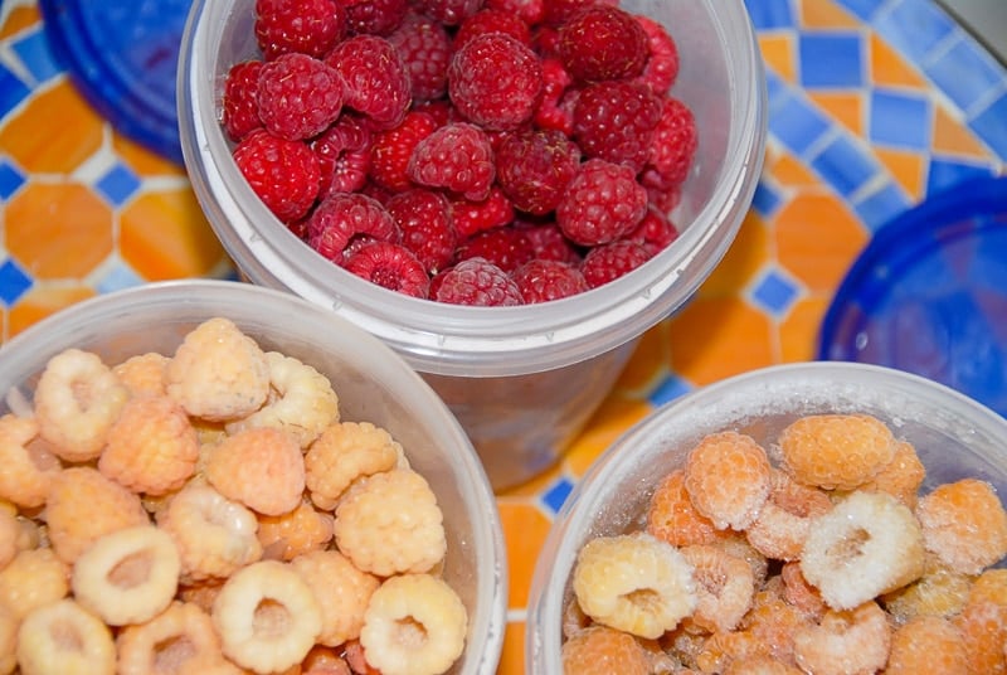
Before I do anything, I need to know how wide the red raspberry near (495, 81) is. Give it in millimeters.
Around 20mm.
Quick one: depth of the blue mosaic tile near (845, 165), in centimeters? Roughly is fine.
Around 45cm.
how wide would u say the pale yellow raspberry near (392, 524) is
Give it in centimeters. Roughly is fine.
Around 2cm.
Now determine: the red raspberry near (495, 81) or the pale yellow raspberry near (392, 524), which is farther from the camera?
The red raspberry.
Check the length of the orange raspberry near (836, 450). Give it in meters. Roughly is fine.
Around 0.02m.
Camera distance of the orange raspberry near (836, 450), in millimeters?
Around 326mm.
